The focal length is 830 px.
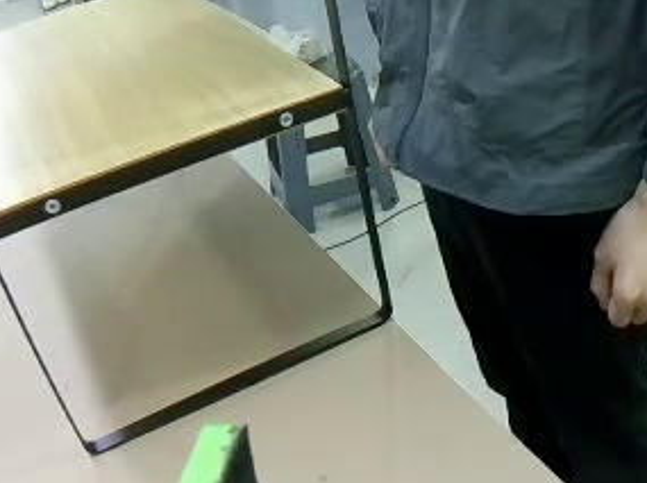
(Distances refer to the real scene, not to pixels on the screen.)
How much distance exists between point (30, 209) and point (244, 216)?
31.2cm

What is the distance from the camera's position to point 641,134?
0.589 metres

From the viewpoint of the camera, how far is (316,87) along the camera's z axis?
1.508 ft

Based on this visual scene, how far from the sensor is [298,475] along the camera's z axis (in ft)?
1.417

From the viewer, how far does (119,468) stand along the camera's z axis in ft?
1.531

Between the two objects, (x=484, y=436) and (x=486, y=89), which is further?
(x=486, y=89)

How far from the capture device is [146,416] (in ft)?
1.638

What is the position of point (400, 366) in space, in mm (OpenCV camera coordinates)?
(45, 75, 490)

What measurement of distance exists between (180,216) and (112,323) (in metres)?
0.154

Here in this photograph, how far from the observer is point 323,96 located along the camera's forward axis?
450 mm

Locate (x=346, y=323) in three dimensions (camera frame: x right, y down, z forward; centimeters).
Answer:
(1.4, 5.3, 53.6)

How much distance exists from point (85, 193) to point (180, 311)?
7.90 inches

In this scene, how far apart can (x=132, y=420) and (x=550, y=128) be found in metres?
0.364

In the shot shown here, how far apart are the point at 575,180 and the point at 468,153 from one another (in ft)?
0.299

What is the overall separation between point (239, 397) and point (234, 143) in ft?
0.515

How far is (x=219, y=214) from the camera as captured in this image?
0.712 meters

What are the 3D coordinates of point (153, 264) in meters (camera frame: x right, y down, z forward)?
(-0.140, 0.019, 0.668)

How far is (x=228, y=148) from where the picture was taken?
0.441 meters

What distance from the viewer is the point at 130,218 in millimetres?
752
